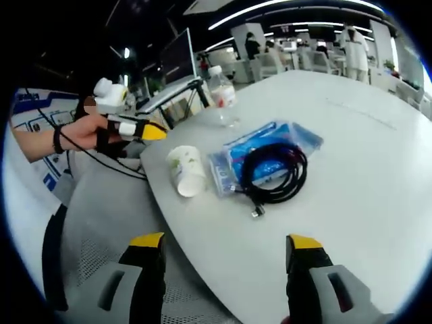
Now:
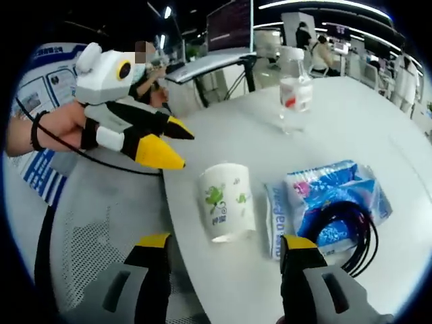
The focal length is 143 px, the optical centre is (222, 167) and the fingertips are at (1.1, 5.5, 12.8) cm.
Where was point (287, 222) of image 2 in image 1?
[227, 170]
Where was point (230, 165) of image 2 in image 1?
[183, 146]
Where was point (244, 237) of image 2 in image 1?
[203, 190]
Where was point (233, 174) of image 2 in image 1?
[185, 151]
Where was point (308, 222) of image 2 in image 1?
[241, 164]
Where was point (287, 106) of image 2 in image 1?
[220, 107]
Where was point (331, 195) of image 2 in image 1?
[253, 144]
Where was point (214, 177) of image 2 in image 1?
[174, 155]
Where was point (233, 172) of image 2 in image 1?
[185, 150]
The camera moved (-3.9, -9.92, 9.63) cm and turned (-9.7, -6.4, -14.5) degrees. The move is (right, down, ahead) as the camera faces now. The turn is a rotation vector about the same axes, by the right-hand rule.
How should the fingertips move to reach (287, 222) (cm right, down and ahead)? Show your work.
In image 1: (227, 170)
Lens distortion: too large to triangulate
Depth by eye: about 15.4 cm
Right of the camera: about 8.0 cm
Down from the camera: about 6.7 cm
Offset = (right, down, depth) - fingertips = (8.0, 6.7, 15.4) - (1.1, 5.5, 12.8) = (6.9, 1.2, 2.6) cm
Between the fingers? no
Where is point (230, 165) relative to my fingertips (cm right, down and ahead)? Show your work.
In image 1: (183, 146)
Lens distortion: small
With the camera's turn undone = (183, 146) rotated by (9.7, 6.4, 14.5) degrees = (208, 114)
Parallax in y = 114 - 165 = -51 px
Pixels from centre = 114 - 167 = -53 px
Depth = (focal length * move down - pixels from centre * move ahead) / parallax = (143 * (-9.92) - (-53) * 9.63) / (-51) = (-1418.56 - (-510.39)) / (-51) = -908.17 / (-51) = 17.8 cm
Right of the camera: about 1.0 cm
Down from the camera: about -0.4 cm
Offset = (right, down, depth) - fingertips = (1.0, -0.4, 17.8) - (1.1, 5.5, 12.8) = (-0.1, -5.9, 5.0) cm
Between the fingers? no
